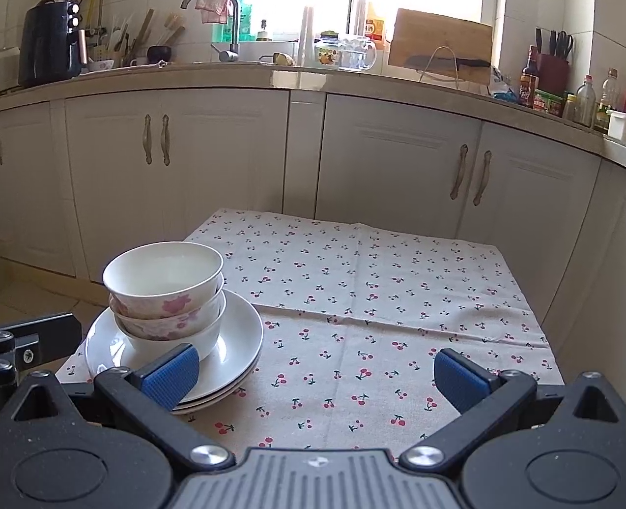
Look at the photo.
> Which is the more faraway one, the cherry-print cloth near x=380, y=301 or the bowls near x=166, y=296? Answer in JSON.
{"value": "cherry-print cloth"}
> From the camera, how far is the spot at x=426, y=90, in millimetres? Answer in JSON.
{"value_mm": 709}
> which one is more distant the spot at x=213, y=89 or the spot at x=538, y=346
Answer in JSON.
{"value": "spot at x=213, y=89"}
> quick q: the spot at x=469, y=423 farther from cam than the spot at x=336, y=334? Answer in JSON.
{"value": false}
> Depth reading at the spot at x=297, y=313, in millimetres? Answer in JSON.
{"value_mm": 434}
> How much distance lies between the bowls near x=166, y=296 and the spot at x=426, y=90, point to point, in millimetres? Answer in JSON.
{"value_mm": 692}
